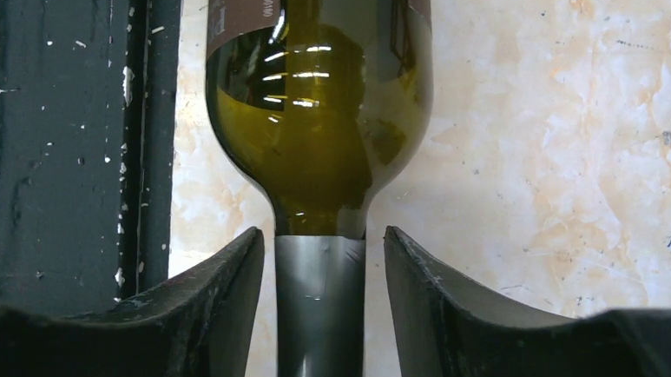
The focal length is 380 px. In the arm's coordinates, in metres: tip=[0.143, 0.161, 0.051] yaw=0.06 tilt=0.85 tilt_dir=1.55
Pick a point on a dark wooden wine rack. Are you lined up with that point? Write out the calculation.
Dark wooden wine rack: at (69, 135)
Where the gripper would land if lowered vertically: (324, 235)
Error right in the picture ≈ -0.121 m
Error up in the picture ≈ 0.042 m
Picture right, in the arm's axes = (cos(yaw), sin(yaw)) = (cos(0.06), sin(0.06)) = (0.998, 0.060)
Picture up, in the arm's axes = (-sin(yaw), cos(yaw)) = (-0.060, 0.998)
Move = error right × picture right + error up × picture up = -0.121 × (0.998, 0.060) + 0.042 × (-0.060, 0.998) = (-0.123, 0.035) m
Goal = tip + move = (0.143, 0.161) + (-0.123, 0.035) = (0.020, 0.196) m
Distance to move = √((-0.123)² + 0.035²) = 0.128 m
Lined up (within 0.02 m)? 0.128 ≥ 0.02, so no
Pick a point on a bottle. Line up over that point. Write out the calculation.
Bottle: at (319, 89)
Where the gripper would land if lowered vertically: (324, 235)
Error right in the picture ≈ -0.006 m
Error up in the picture ≈ 0.046 m
Picture right, in the arm's axes = (cos(yaw), sin(yaw)) = (cos(0.06), sin(0.06)) = (0.998, 0.060)
Picture up, in the arm's axes = (-sin(yaw), cos(yaw)) = (-0.060, 0.998)
Move = error right × picture right + error up × picture up = -0.006 × (0.998, 0.060) + 0.046 × (-0.060, 0.998) = (-0.009, 0.046) m
Goal = tip + move = (0.143, 0.161) + (-0.009, 0.046) = (0.134, 0.207) m
Distance to move = √((-0.009)² + 0.046²) = 0.047 m
Lined up to begin with (within 0.02 m)? 0.047 ≥ 0.02, so no
